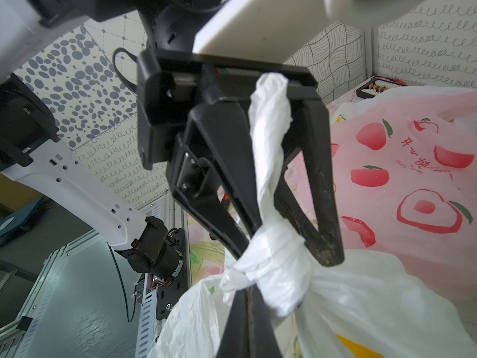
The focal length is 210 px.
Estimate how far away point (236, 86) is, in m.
0.09
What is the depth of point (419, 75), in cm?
55.5
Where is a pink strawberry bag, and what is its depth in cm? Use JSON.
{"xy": [435, 203], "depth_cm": 26.5}
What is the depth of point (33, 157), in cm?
26.7
